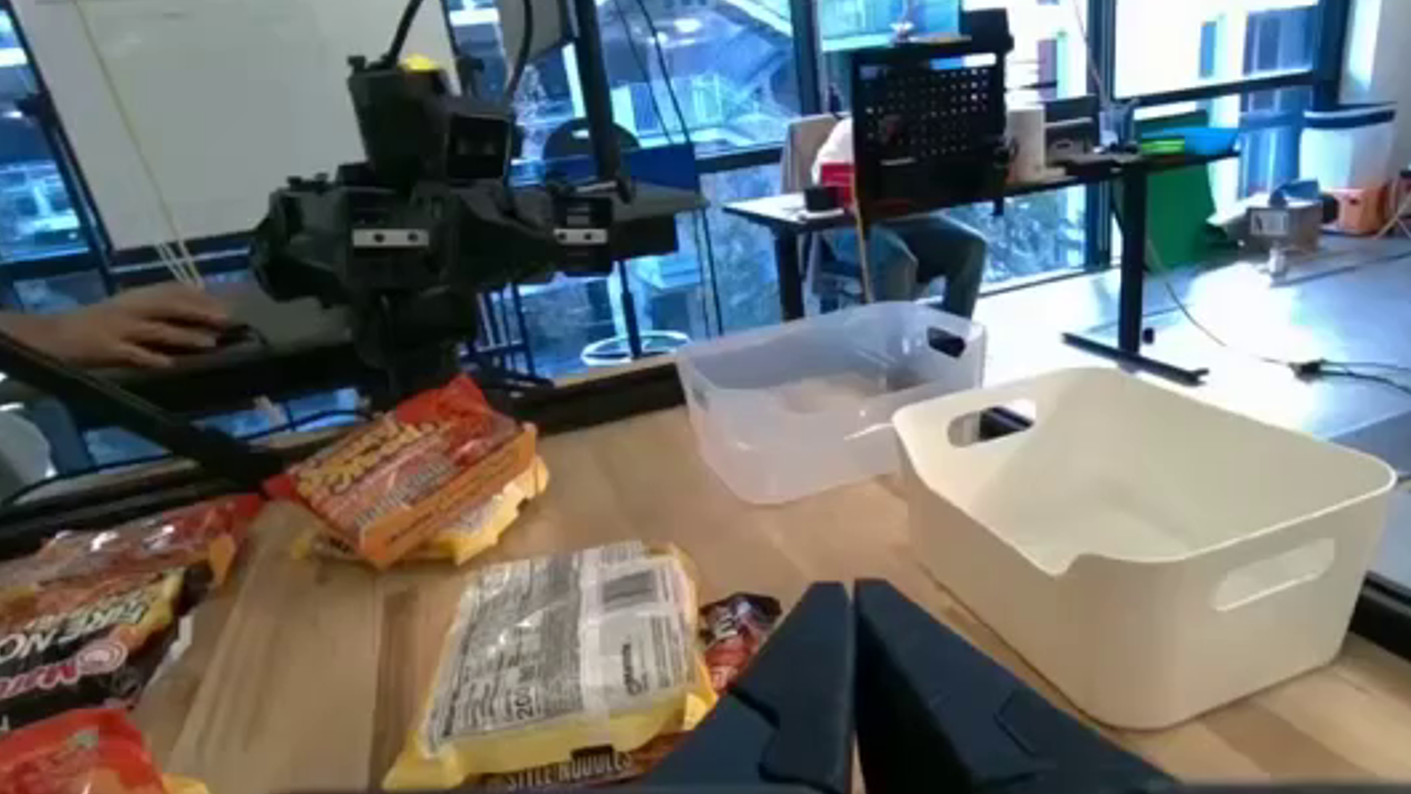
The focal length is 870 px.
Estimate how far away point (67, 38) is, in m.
2.348
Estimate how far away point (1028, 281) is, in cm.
447.0
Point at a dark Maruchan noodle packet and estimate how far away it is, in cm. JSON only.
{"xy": [57, 648], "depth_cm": 43.1}
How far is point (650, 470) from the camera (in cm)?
64.4
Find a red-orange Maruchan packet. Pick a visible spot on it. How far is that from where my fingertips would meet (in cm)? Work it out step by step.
Where the fingertips would meet: at (860, 612), depth ≈ 10.9 cm
Red-orange Maruchan packet: at (419, 464), depth ≈ 53.3 cm
Ahead = object depth - fingertip depth = 53.3 - 10.9 = 42.4 cm
Right of the fingertips ≈ -23.1 cm
Down from the fingertips ≈ -1.8 cm
Straight-line distance = √(ahead² + right² + down²) = √(42.4² + (-23.1)² + (-1.8)²) = 48.3 cm
